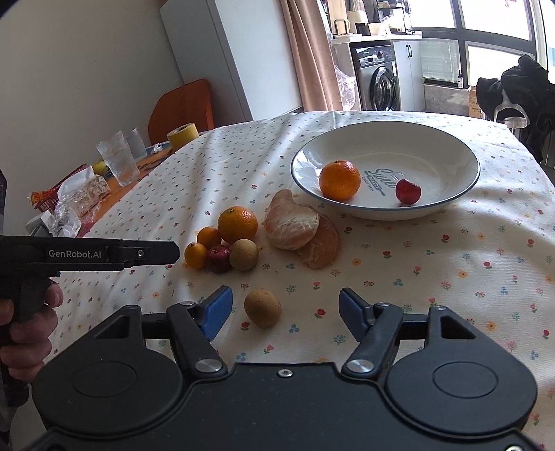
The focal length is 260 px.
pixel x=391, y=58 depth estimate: 158.5 centimeters
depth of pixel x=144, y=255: 17.7 centimeters
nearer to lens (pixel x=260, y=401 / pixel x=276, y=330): pixel x=260, y=401
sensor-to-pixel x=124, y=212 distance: 40.1 centimeters
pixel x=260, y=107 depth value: 107.3 centimeters
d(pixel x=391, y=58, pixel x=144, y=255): 217.4 centimeters
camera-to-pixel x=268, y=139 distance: 47.5 centimeters
